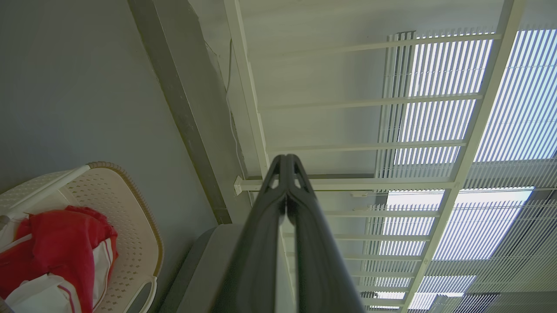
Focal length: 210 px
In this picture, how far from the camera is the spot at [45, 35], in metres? around 0.365 meters
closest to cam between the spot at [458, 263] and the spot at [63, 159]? the spot at [63, 159]
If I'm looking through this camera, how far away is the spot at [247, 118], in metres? around 1.096 meters
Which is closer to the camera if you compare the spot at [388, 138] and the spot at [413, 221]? the spot at [388, 138]
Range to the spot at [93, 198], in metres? around 0.397 meters
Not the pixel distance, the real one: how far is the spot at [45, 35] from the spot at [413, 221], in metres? around 1.522 meters
